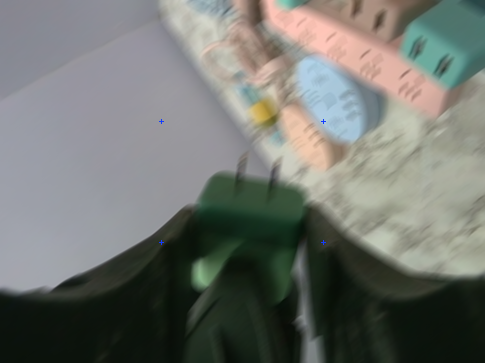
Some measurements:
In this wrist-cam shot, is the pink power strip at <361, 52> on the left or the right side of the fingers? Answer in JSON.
{"value": "right"}
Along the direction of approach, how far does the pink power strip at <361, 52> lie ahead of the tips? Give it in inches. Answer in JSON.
{"value_in": 7.5}
